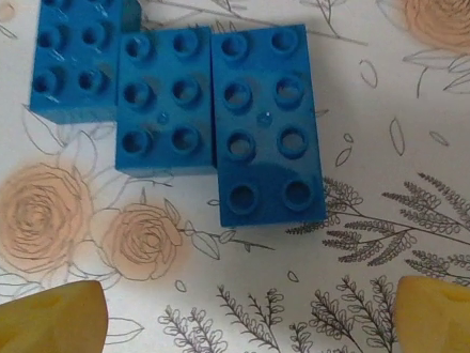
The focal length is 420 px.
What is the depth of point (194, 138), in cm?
12.7
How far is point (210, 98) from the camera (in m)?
0.13
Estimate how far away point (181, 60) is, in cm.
13.6
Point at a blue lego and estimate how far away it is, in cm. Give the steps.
Location: (165, 131)
Opposite edges: (161, 30), (165, 173)
Span in pixels = √((165 − 161)² + (173 − 30)²) = 143 px
Real span ≈ 4.9 cm
Distance = focal length × real span ÷ span in pixels = 420 × 4.9 ÷ 143 = 14.4 cm
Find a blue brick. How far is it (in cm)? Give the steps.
Location: (265, 120)
Opposite edges: (260, 29), (273, 222)
Span in pixels = √((273 − 260)² + (222 − 29)²) = 193 px
Real span ≈ 6.2 cm
Distance = focal length × real span ÷ span in pixels = 420 × 6.2 ÷ 193 = 13.5 cm
